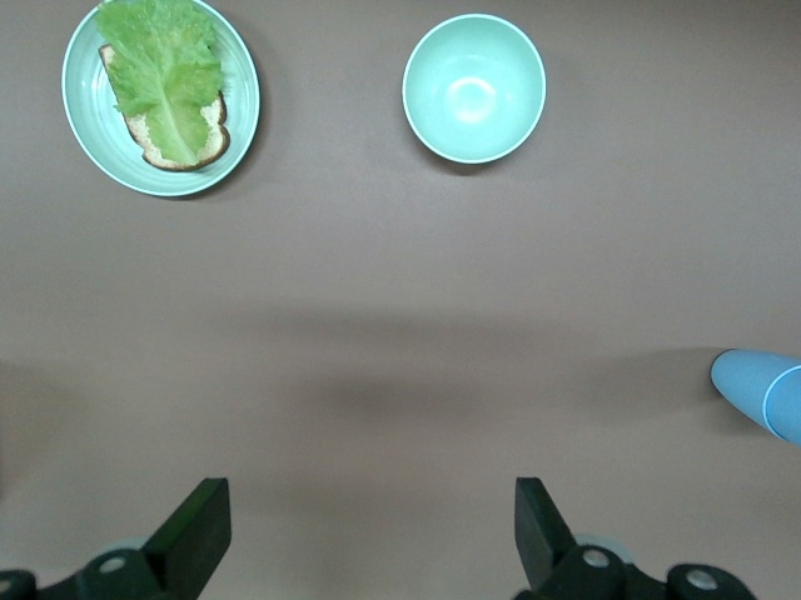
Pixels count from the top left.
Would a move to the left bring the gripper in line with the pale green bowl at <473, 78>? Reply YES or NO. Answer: NO
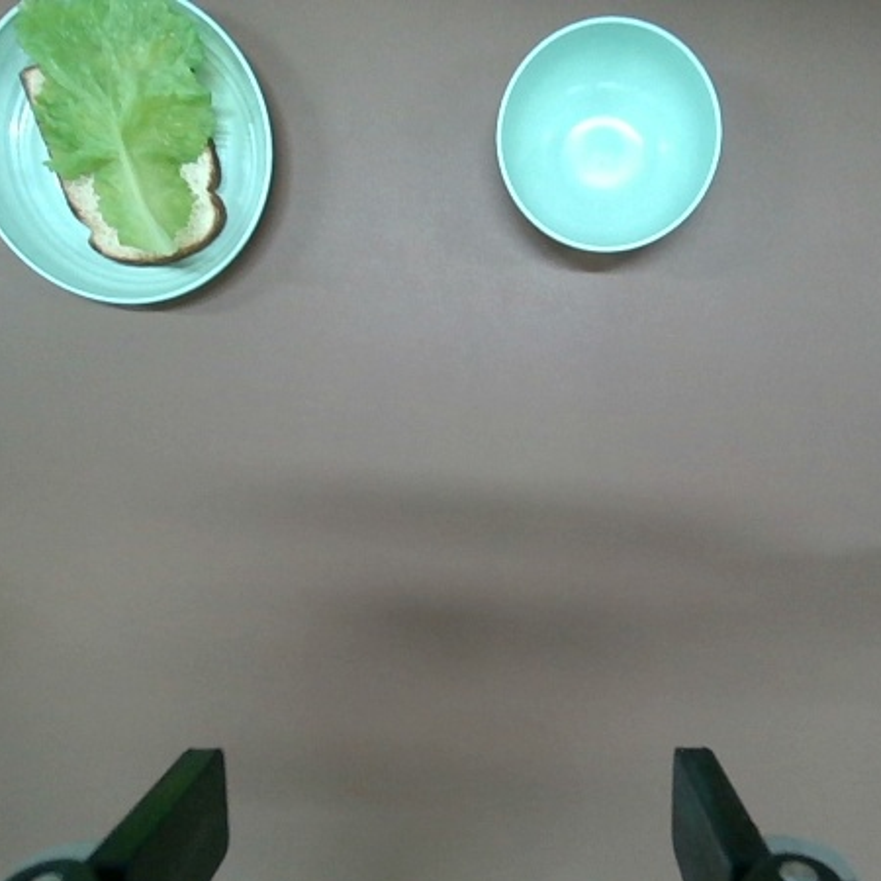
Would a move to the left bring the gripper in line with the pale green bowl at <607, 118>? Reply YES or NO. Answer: NO
